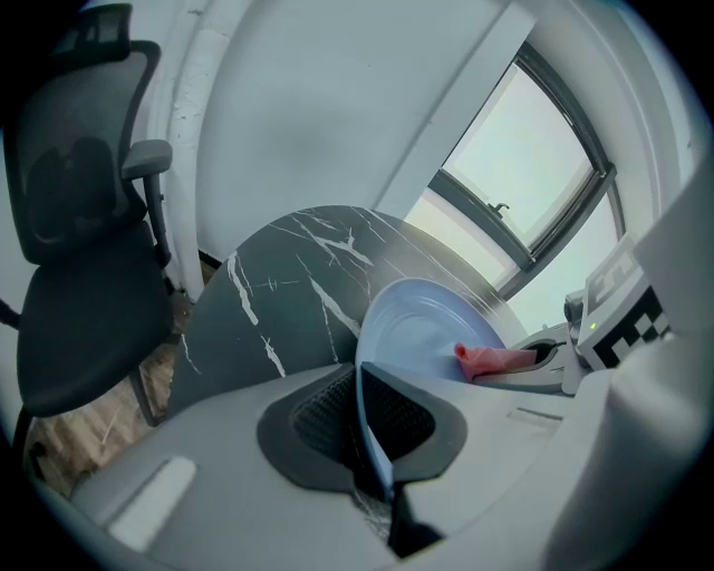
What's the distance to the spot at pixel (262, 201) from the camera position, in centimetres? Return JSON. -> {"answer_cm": 53.6}
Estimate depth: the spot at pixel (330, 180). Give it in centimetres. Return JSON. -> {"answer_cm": 46.5}
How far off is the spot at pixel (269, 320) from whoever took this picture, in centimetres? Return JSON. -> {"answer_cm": 11.5}
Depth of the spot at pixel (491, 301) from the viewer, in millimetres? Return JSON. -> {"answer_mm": 404}
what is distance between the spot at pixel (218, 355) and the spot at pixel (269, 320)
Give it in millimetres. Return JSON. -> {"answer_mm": 43}
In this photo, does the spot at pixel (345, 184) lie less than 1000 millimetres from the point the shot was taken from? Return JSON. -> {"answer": true}
